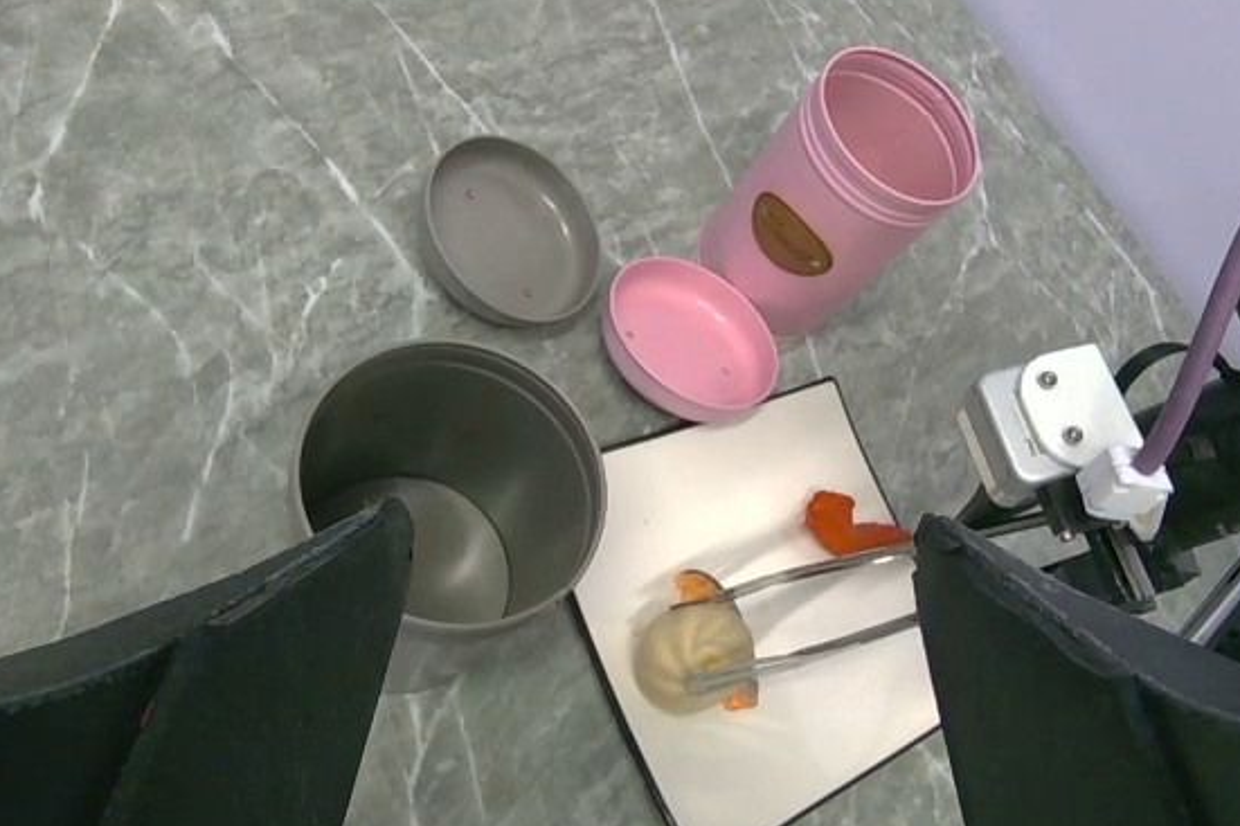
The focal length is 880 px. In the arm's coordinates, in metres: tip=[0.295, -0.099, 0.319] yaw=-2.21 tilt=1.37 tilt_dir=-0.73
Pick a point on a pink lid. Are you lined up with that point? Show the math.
Pink lid: at (692, 338)
Going straight down, the gripper lands at: (416, 740)
Offset right in the picture ≈ 0.129 m
Offset up in the picture ≈ 0.242 m
Picture right, in the arm's axes = (cos(yaw), sin(yaw)) = (cos(-2.21), sin(-2.21)) = (-0.597, -0.803)
Picture up, in the arm's axes = (-sin(yaw), cos(yaw)) = (0.803, -0.597)
Move = offset right × picture right + offset up × picture up = 0.129 × (-0.597, -0.803) + 0.242 × (0.803, -0.597) = (0.117, -0.248) m
Goal = tip + move = (0.295, -0.099) + (0.117, -0.248) = (0.412, -0.347) m
Length of the move = √(0.117² + (-0.248)²) = 0.274 m
Lined up (within 0.02 m)? 0.274 ≥ 0.02, so no
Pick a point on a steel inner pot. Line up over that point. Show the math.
Steel inner pot: at (451, 480)
Going straight down, the gripper lands at: (416, 740)
Offset right in the picture ≈ -0.003 m
Offset up in the picture ≈ 0.118 m
Picture right, in the arm's axes = (cos(yaw), sin(yaw)) = (cos(-2.21), sin(-2.21)) = (-0.597, -0.803)
Picture up, in the arm's axes = (-sin(yaw), cos(yaw)) = (0.803, -0.597)
Move = offset right × picture right + offset up × picture up = -0.003 × (-0.597, -0.803) + 0.118 × (0.803, -0.597) = (0.097, -0.068) m
Goal = tip + move = (0.295, -0.099) + (0.097, -0.068) = (0.392, -0.167) m
Length of the move = √(0.097² + (-0.068)²) = 0.118 m
Lined up already (within 0.02 m)? 0.118 ≥ 0.02, so no
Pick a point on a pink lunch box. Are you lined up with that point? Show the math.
Pink lunch box: at (860, 174)
Going straight down, the gripper lands at: (416, 740)
Offset right in the picture ≈ 0.162 m
Offset up in the picture ≈ 0.267 m
Picture right, in the arm's axes = (cos(yaw), sin(yaw)) = (cos(-2.21), sin(-2.21)) = (-0.597, -0.803)
Picture up, in the arm's axes = (-sin(yaw), cos(yaw)) = (0.803, -0.597)
Move = offset right × picture right + offset up × picture up = 0.162 × (-0.597, -0.803) + 0.267 × (0.803, -0.597) = (0.118, -0.289) m
Goal = tip + move = (0.295, -0.099) + (0.118, -0.289) = (0.413, -0.388) m
Length of the move = √(0.118² + (-0.289)²) = 0.312 m
Lined up (within 0.02 m)? 0.312 ≥ 0.02, so no
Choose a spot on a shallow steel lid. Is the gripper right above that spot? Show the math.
Shallow steel lid: at (511, 230)
Going straight down, the gripper lands at: (416, 740)
Offset right in the picture ≈ 0.011 m
Offset up in the picture ≈ 0.286 m
Picture right, in the arm's axes = (cos(yaw), sin(yaw)) = (cos(-2.21), sin(-2.21)) = (-0.597, -0.803)
Picture up, in the arm's axes = (-sin(yaw), cos(yaw)) = (0.803, -0.597)
Move = offset right × picture right + offset up × picture up = 0.011 × (-0.597, -0.803) + 0.286 × (0.803, -0.597) = (0.223, -0.180) m
Goal = tip + move = (0.295, -0.099) + (0.223, -0.180) = (0.518, -0.279) m
Length of the move = √(0.223² + (-0.180)²) = 0.287 m
Lined up (within 0.02 m)? 0.287 ≥ 0.02, so no
